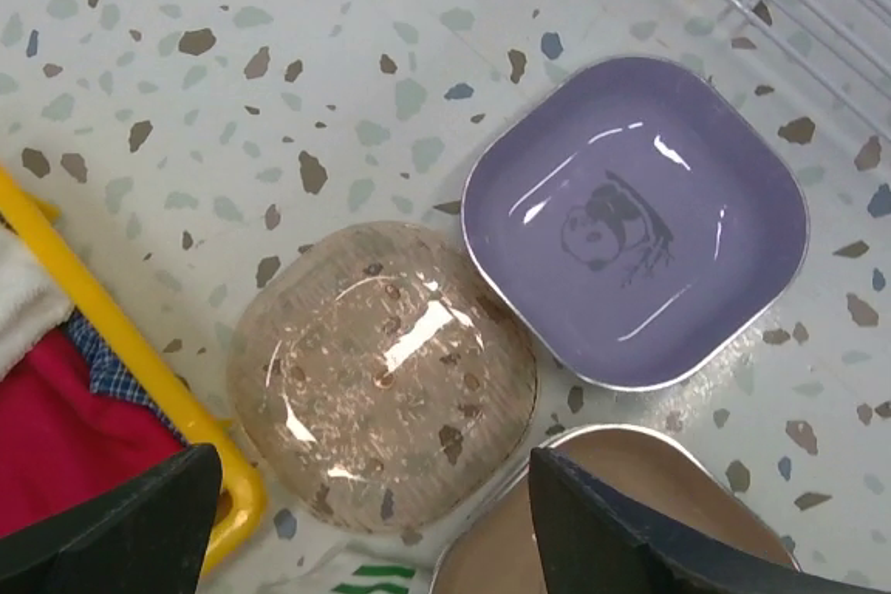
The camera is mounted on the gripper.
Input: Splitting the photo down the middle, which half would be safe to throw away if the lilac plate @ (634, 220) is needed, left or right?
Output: left
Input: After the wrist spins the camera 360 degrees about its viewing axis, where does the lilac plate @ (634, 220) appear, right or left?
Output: right
